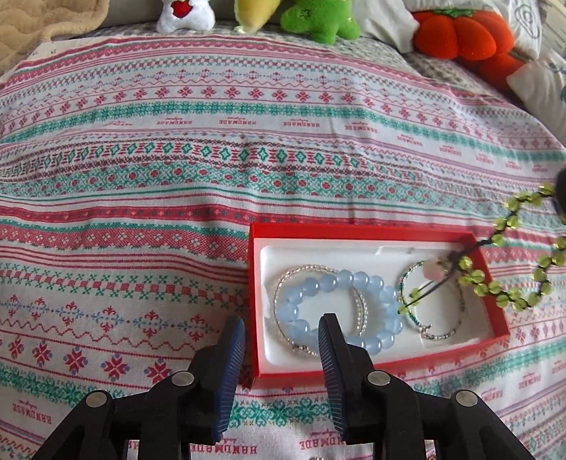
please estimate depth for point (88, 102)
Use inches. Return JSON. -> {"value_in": 11.5}
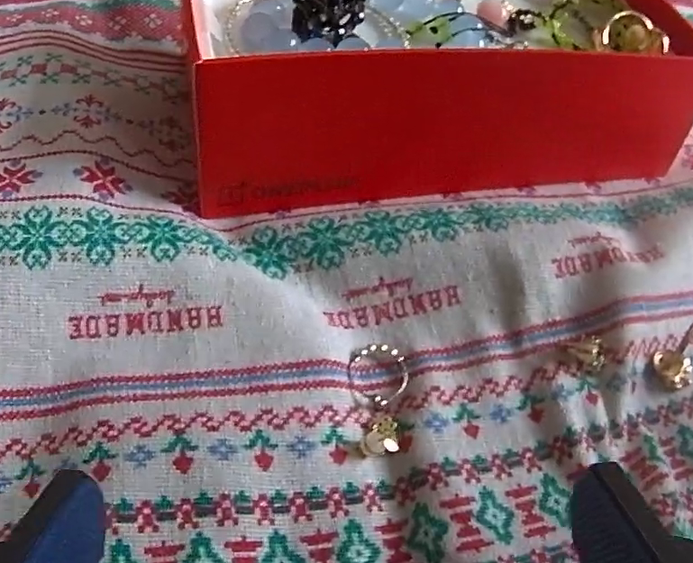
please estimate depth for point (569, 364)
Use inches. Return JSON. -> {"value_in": 7.2}
